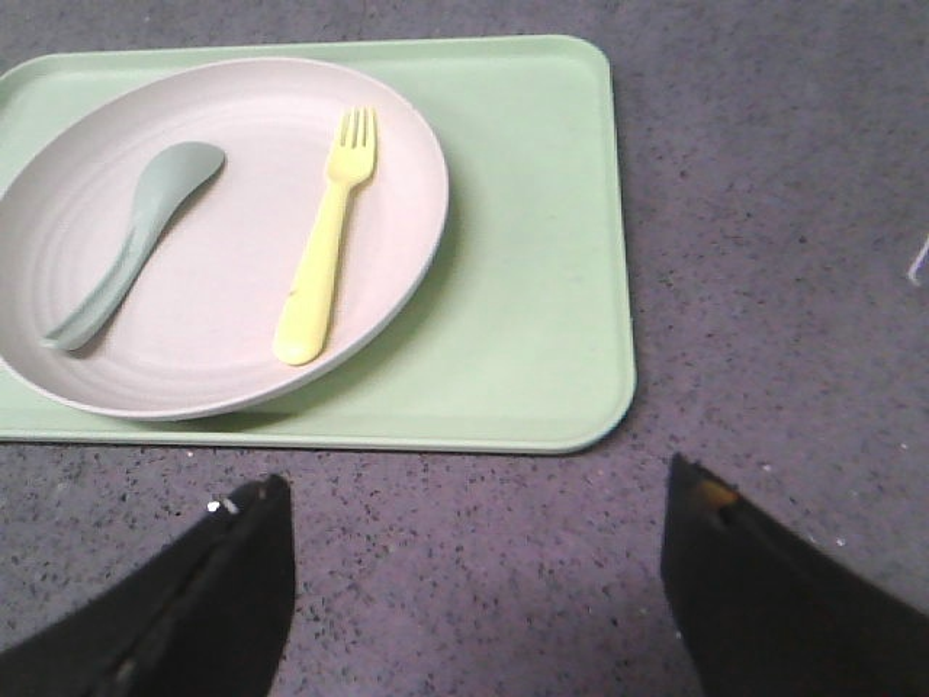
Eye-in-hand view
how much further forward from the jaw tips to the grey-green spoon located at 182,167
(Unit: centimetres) 27.9 cm forward.
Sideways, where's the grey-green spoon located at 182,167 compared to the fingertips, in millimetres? Looks like 149 mm left.
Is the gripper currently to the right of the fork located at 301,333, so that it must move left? Yep.
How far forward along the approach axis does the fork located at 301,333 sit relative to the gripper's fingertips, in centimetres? 19.8 cm in the pointing direction.
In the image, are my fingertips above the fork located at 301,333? Nope.
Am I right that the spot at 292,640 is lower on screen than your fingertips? Yep.
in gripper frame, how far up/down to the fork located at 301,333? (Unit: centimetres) Go 4.1 cm down.
